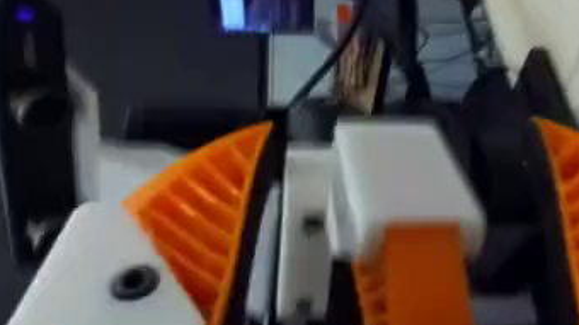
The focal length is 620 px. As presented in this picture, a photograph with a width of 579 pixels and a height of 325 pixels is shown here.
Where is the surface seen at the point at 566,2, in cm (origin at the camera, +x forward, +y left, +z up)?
(40.4, -19.1, 11.1)

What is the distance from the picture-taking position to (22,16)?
0.854ft

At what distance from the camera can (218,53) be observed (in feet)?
9.476

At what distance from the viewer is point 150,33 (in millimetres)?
2938

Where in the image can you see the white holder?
(387, 184)

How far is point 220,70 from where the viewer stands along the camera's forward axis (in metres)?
2.827

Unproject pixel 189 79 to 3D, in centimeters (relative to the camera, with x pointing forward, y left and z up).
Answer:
(279.3, 42.6, 36.7)

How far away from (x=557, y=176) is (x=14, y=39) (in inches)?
8.34

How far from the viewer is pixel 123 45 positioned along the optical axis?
2.884m

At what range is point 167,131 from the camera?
30.3cm

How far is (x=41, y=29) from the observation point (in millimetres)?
264

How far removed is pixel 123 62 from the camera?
2826 mm
